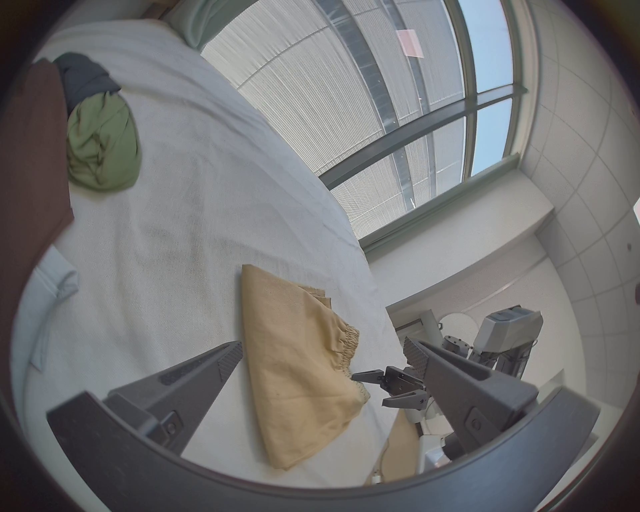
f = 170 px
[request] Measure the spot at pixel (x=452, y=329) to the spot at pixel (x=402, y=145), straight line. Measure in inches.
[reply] 93.3 inches
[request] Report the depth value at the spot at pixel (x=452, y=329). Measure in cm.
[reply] 191.5 centimetres
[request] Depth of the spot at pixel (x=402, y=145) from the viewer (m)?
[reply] 1.162 metres
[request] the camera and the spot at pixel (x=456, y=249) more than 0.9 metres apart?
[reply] yes
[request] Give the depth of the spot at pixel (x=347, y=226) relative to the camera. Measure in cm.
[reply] 129.6 centimetres
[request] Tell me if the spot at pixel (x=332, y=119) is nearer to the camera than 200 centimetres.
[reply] yes
